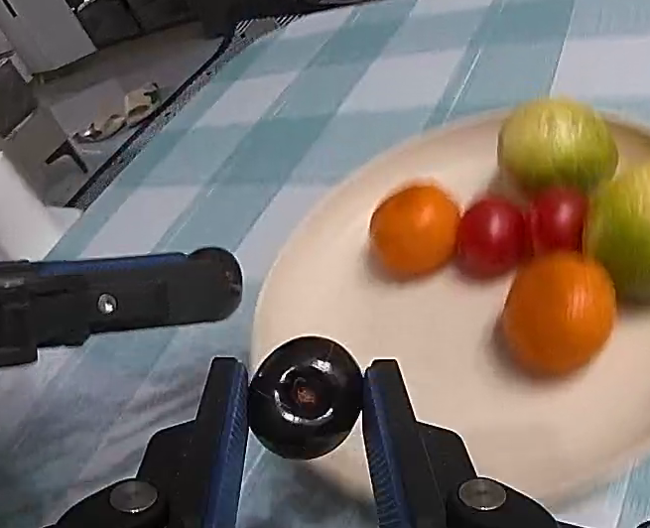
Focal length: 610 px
Prompt: Tell me the distance from the viewpoint to the plate at (305, 281). Answer in a sentence.
Response: The camera's distance to the plate at (305, 281) comes out to 28.4 centimetres.

Prompt: Need the farther of pixel (65, 148) and pixel (479, 30) from the camera. Answer in a sentence.
Response: Measured from the camera, the farther of pixel (65, 148) and pixel (479, 30) is pixel (65, 148).

Prompt: In this image, is pixel (151, 229) over 100 centimetres away from the camera?
Response: no

